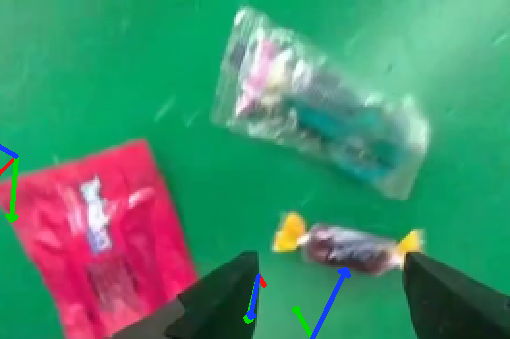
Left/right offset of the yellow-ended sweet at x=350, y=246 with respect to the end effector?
8 mm to the right

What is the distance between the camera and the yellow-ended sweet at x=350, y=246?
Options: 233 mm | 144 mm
144 mm

